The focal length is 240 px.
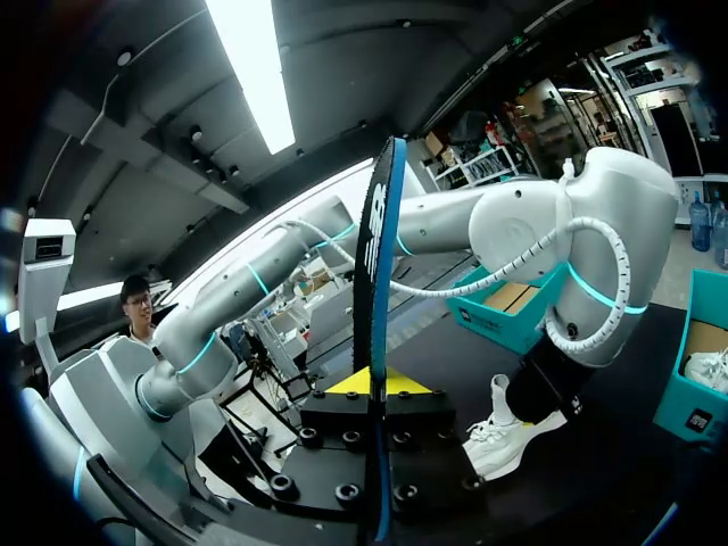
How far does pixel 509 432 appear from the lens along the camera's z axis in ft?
0.942

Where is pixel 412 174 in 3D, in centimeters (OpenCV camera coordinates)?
(70.4, -227.6, 477.6)

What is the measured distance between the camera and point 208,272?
164.68 inches

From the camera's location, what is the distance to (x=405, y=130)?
455.4 cm

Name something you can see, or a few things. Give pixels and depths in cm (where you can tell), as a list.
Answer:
- insole (377, 261)
- shoe (505, 431): 29.0 cm

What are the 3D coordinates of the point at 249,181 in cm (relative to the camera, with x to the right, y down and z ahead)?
(-259.6, -197.4, 398.2)

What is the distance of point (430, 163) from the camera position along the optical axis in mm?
4805

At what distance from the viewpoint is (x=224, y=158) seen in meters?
2.744

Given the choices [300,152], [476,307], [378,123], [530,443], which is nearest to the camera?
[530,443]

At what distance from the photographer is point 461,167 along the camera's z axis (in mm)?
3761

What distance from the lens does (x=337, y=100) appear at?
3.068 meters

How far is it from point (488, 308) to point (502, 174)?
10.848ft

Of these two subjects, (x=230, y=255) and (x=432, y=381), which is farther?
(x=230, y=255)

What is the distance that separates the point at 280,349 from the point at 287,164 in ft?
12.977

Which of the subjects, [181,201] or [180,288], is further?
[180,288]

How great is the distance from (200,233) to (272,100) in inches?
165.09

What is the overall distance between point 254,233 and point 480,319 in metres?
4.798

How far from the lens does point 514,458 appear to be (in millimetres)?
268
